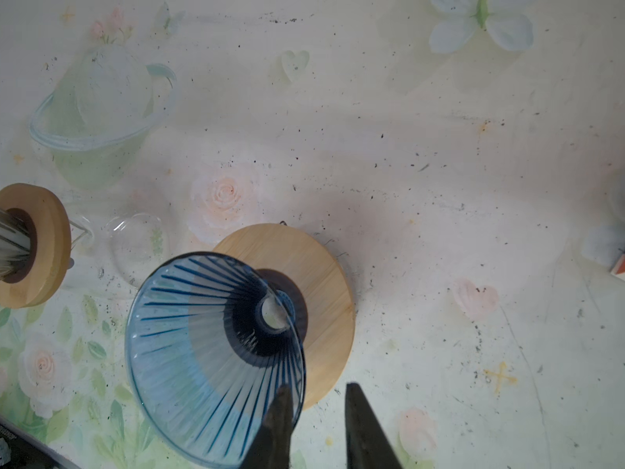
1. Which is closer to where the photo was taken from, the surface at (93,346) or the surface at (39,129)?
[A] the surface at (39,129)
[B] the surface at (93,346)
[B]
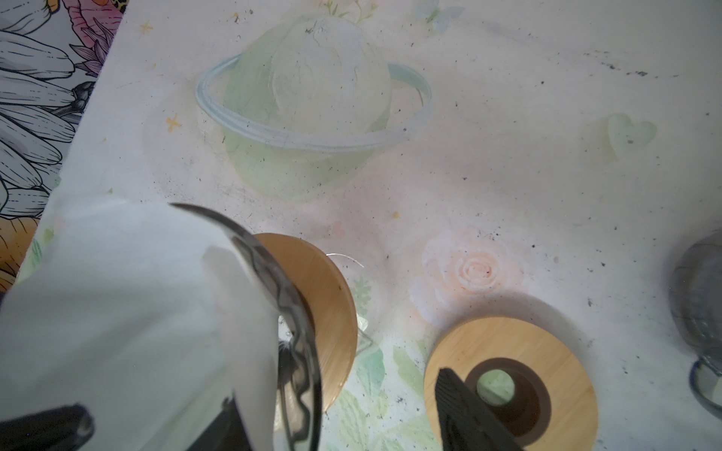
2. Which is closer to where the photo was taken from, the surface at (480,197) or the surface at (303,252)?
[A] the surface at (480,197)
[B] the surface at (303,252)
[B]
